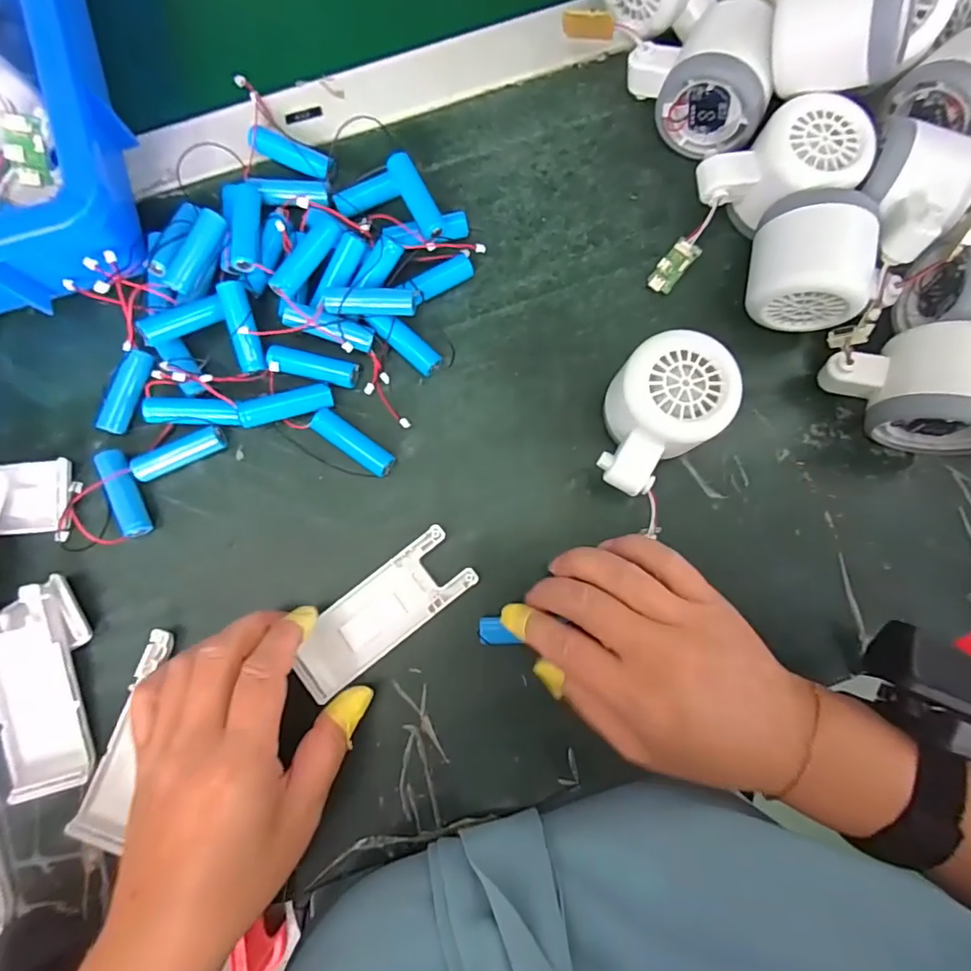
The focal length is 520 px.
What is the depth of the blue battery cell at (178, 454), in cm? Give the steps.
Edges: (132, 474), (222, 434)
Real size ≈ 5.6 cm
Apparent size = √((222 - 132)² + (474 - 434)²) = 98 px
Depth = focal length · real size / apparent size = 520 · 5.6 / 98 = 29.7 cm
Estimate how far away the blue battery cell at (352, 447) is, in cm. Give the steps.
Edges: (314, 414), (389, 470)
Real size ≈ 5.4 cm
Apparent size = √((389 - 314)² + (470 - 414)²) = 94 px
Depth = focal length · real size / apparent size = 520 · 5.4 / 94 = 29.9 cm
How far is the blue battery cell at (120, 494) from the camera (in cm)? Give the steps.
Edges: (106, 450), (139, 536)
Real size ≈ 5.2 cm
Apparent size = √((139 - 106)² + (536 - 450)²) = 92 px
Depth = focal length · real size / apparent size = 520 · 5.2 / 92 = 29.4 cm
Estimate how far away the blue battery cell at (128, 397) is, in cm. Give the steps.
Edges: (142, 350), (108, 433)
Real size ≈ 5.1 cm
Apparent size = √((142 - 108)² + (433 - 350)²) = 90 px
Depth = focal length · real size / apparent size = 520 · 5.1 / 90 = 29.5 cm
